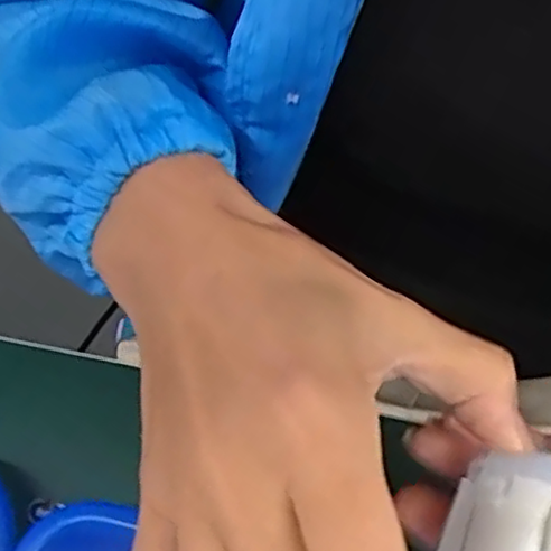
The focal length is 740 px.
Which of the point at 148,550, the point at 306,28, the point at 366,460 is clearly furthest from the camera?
the point at 306,28

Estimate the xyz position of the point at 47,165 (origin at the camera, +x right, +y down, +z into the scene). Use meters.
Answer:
(-0.071, -0.034, 0.229)

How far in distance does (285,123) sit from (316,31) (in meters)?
0.04

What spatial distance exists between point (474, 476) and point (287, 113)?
12.9 cm

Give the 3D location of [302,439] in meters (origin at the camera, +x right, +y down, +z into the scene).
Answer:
(0.006, 0.037, 0.168)

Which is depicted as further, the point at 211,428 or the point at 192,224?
the point at 192,224

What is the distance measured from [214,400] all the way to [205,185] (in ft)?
0.24

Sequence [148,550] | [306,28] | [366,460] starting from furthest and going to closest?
[306,28], [148,550], [366,460]

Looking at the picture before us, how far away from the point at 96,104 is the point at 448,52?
113 millimetres

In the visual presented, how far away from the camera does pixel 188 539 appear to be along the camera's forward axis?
7.33 inches

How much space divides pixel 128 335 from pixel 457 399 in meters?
0.35

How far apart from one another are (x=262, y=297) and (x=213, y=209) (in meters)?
0.04

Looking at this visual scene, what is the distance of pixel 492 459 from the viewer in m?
0.21

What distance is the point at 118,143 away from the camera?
0.23m

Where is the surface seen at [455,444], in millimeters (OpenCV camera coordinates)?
(55, 52, 229)

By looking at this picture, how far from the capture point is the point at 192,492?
0.19 m

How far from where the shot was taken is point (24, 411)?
354 millimetres

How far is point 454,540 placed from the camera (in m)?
0.20

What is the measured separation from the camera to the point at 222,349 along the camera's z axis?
187mm

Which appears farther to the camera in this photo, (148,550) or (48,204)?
(48,204)

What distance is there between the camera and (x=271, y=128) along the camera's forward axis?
26.0 centimetres

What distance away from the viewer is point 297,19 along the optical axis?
0.707ft

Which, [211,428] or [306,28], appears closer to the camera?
[211,428]
